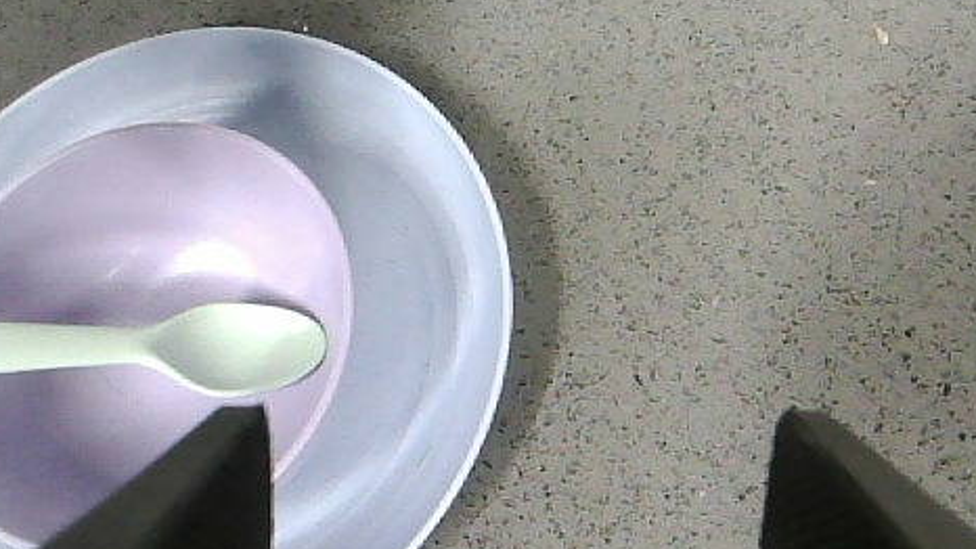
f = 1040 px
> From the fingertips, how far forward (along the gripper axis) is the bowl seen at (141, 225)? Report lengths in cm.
Approx. 23.2 cm.
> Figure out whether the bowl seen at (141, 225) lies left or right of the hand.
Left!
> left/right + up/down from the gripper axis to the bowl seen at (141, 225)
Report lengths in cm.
Shift 12.9 cm to the left and 5.6 cm down.
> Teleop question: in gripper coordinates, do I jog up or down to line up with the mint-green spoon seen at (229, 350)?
It's down.
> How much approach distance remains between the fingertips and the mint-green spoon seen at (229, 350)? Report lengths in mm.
About 201 mm.
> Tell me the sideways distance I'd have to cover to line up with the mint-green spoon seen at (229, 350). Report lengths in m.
It comes to 0.095 m to the left.
